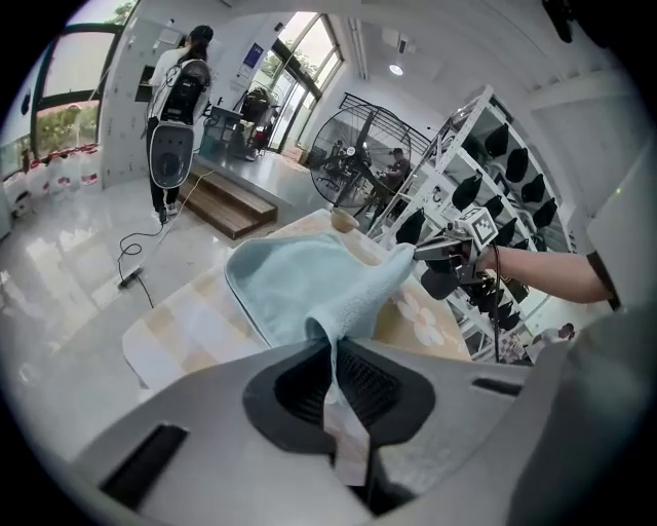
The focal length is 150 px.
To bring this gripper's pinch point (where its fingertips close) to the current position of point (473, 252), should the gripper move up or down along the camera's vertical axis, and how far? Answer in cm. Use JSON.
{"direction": "up", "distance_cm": 6.9}

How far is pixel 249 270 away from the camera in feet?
0.723

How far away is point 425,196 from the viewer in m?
0.848

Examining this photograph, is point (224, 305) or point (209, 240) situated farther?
point (209, 240)

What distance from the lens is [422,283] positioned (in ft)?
1.908

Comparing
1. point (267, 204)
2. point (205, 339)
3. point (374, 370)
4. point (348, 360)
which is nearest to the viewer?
point (374, 370)

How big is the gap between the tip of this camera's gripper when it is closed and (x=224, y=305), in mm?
150

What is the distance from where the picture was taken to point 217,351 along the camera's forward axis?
0.414 ft

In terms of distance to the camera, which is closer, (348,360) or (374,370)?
(374,370)

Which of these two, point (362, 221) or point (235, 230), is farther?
point (362, 221)

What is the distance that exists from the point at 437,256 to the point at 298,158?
5500 mm

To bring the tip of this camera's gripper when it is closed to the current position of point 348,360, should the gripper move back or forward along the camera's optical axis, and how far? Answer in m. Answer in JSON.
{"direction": "back", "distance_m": 0.021}

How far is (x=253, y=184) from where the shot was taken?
1700 mm

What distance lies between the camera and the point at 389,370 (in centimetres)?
6.2

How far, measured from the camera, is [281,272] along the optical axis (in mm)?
244

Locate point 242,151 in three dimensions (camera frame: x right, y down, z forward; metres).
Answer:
(-1.821, -2.276, 2.600)

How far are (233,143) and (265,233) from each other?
256.9 cm

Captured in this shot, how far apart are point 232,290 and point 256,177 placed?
7.564ft

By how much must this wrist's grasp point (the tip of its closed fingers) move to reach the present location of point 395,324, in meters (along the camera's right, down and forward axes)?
(0.139, 0.090, 0.207)

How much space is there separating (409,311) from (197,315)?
44.4 cm

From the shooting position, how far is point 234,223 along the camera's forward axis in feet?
4.259

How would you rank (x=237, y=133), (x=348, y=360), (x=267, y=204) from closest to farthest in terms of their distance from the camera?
1. (x=348, y=360)
2. (x=267, y=204)
3. (x=237, y=133)

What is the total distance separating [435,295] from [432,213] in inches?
24.10

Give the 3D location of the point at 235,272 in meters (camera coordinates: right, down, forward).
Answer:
(-0.136, 0.018, 0.204)

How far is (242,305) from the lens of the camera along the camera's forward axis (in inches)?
6.85

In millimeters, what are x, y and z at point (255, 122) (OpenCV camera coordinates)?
(-1503, -2768, 2323)

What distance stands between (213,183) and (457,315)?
3.677 m
